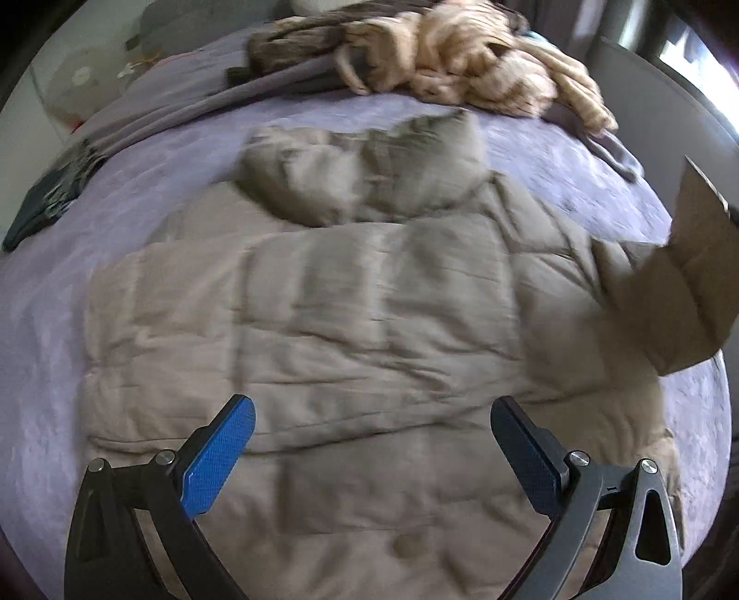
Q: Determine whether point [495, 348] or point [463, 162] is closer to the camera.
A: Point [495, 348].
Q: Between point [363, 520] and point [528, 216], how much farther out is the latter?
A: 89 mm.
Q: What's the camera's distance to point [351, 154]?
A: 224 mm.
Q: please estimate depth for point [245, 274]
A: 187 mm.
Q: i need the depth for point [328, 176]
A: 214 mm.
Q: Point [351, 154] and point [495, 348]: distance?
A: 198 mm.
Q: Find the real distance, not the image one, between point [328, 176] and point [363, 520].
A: 246 mm.
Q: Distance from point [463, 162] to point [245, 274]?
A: 203 mm.
